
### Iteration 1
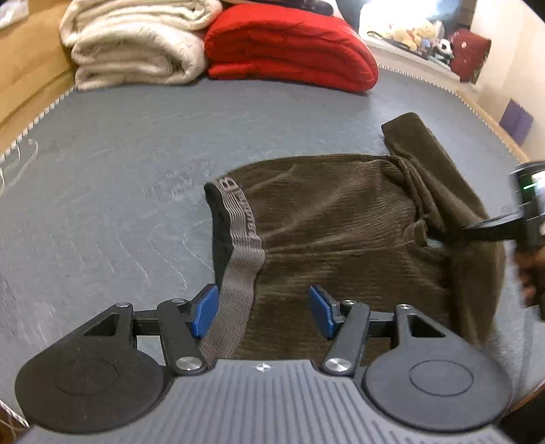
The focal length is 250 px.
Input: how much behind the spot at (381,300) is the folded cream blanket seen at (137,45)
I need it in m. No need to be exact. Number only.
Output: 0.31

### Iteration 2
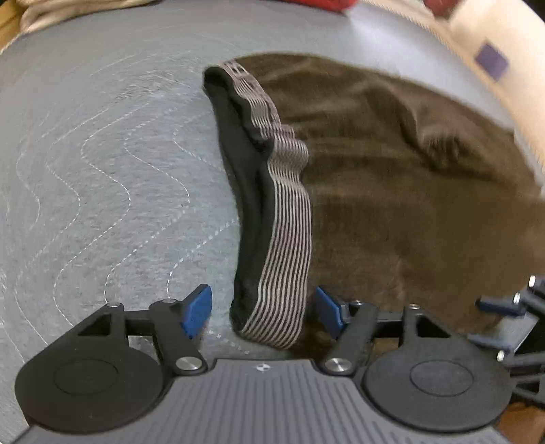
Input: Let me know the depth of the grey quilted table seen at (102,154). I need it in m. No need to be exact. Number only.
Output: 0.23
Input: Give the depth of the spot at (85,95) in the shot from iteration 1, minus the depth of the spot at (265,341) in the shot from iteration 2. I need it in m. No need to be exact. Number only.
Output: 0.50
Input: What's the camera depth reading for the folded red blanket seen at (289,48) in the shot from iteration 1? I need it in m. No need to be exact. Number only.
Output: 0.65
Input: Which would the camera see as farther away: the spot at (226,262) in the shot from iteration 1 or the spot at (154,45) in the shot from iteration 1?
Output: spot at (154,45) in the shot from iteration 1
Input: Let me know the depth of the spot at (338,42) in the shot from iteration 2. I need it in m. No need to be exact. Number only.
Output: 0.49
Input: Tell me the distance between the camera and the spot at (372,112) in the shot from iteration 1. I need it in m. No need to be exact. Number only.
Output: 0.66
